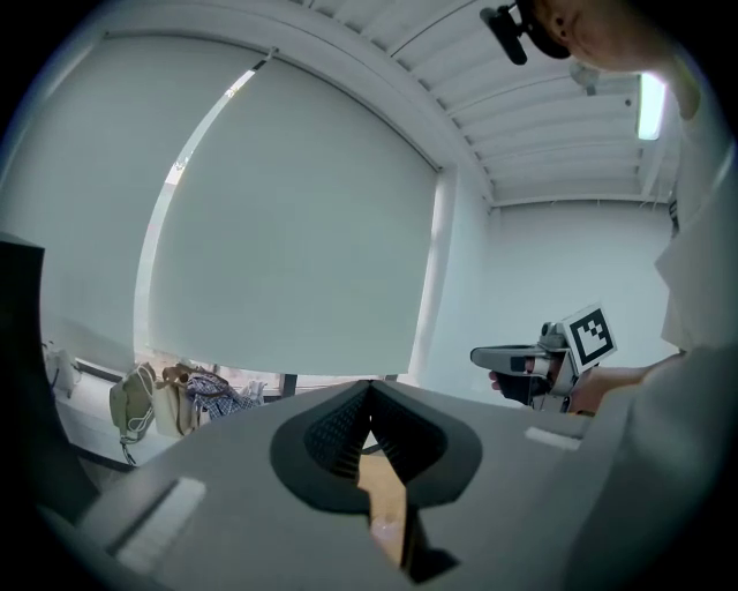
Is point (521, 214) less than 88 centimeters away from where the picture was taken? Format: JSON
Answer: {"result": false}
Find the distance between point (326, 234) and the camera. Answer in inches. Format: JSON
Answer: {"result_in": 37.2}
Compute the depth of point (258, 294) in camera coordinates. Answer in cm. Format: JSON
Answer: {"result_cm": 77.9}
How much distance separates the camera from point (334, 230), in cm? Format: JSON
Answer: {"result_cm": 96.8}
